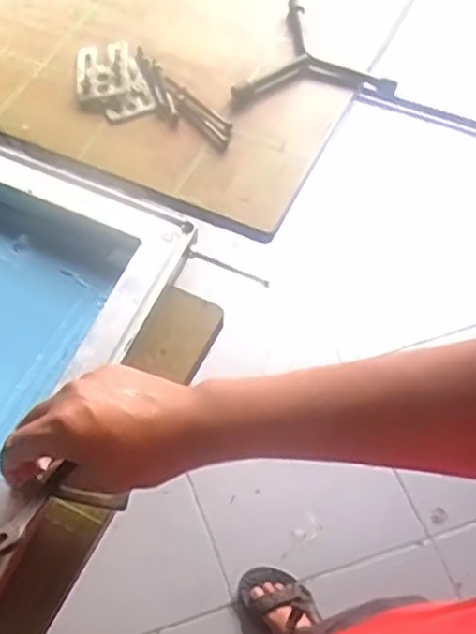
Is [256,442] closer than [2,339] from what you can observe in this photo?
Yes

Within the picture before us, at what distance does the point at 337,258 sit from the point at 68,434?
146.5 cm

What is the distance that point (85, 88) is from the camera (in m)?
0.713

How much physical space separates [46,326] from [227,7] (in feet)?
1.414

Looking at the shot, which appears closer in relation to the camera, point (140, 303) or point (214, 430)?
point (214, 430)

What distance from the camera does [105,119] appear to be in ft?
2.293

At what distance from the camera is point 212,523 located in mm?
1380

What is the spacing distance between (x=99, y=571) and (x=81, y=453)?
0.992 metres

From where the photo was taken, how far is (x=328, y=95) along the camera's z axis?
729 mm

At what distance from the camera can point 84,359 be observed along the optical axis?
1.754ft

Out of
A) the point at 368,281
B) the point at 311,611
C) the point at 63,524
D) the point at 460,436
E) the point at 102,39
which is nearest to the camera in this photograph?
the point at 460,436

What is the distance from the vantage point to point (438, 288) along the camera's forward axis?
1859 mm

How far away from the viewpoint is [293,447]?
1.394 feet

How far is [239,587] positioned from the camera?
4.432ft

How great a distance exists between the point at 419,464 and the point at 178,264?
27.2cm

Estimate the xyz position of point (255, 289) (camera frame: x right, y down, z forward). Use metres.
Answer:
(0.038, -0.062, 1.747)

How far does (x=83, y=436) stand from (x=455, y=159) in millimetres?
1686

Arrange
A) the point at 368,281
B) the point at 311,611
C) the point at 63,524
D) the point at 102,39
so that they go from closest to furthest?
the point at 63,524
the point at 102,39
the point at 311,611
the point at 368,281

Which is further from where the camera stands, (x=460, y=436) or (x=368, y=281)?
(x=368, y=281)

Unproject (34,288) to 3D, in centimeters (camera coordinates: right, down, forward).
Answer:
(-16.7, -2.3, 58.8)

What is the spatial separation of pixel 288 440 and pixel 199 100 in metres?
0.403

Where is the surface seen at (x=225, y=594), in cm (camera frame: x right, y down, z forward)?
(-2.4, 52.3, 134.9)

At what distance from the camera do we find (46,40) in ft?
2.485
